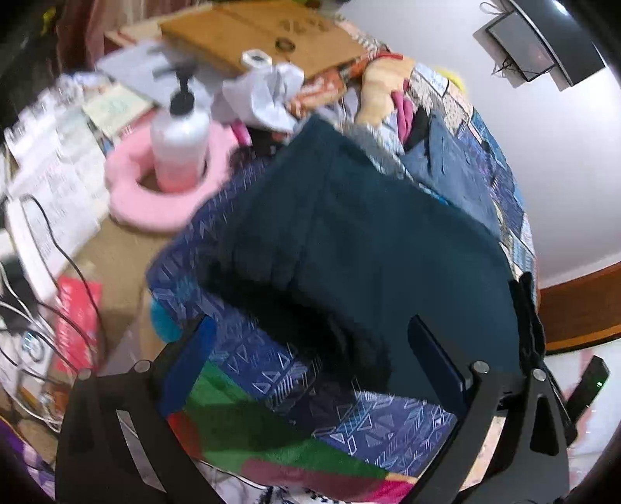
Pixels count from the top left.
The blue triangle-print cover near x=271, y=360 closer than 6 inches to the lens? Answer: yes
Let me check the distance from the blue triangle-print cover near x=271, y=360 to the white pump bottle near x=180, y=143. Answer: Roughly 8.9 inches.
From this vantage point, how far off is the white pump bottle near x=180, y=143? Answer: Around 8.1 inches.
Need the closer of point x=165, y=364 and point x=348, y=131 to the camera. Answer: That's point x=165, y=364.
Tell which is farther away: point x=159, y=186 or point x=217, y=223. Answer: Point x=159, y=186 is further.
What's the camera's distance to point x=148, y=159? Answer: Roughly 10.0 inches.
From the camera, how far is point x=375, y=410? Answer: Approximately 4.6 inches.
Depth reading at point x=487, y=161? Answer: Approximately 23.8 inches.
